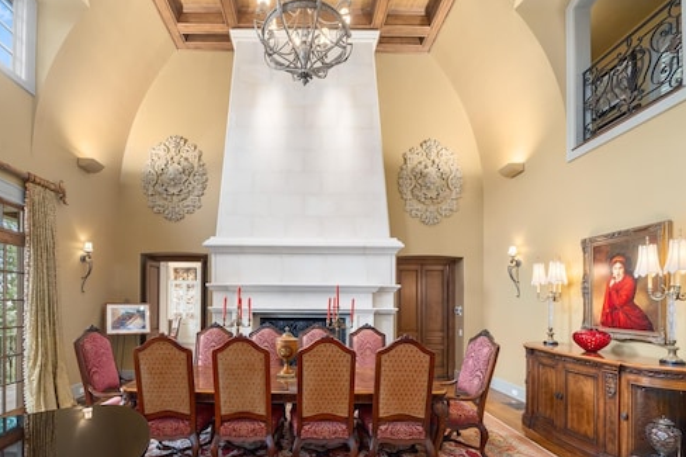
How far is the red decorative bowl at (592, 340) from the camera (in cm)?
314.3
